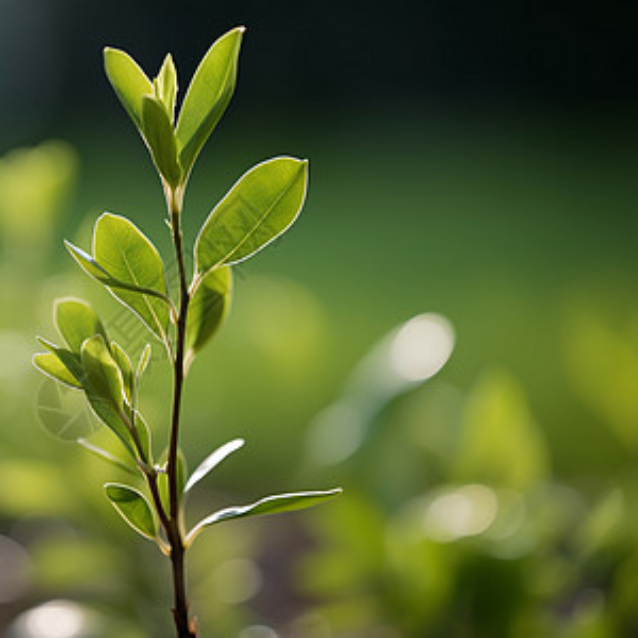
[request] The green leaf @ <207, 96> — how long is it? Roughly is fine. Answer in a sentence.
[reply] Measured along its longest side, the green leaf @ <207, 96> is about 1 inch.
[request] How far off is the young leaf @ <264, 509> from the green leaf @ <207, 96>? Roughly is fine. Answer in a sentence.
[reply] The young leaf @ <264, 509> lies at a distance from the green leaf @ <207, 96> of about 3 inches.
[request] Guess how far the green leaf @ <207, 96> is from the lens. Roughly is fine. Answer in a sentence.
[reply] The camera sees the green leaf @ <207, 96> at a depth of 12 inches.
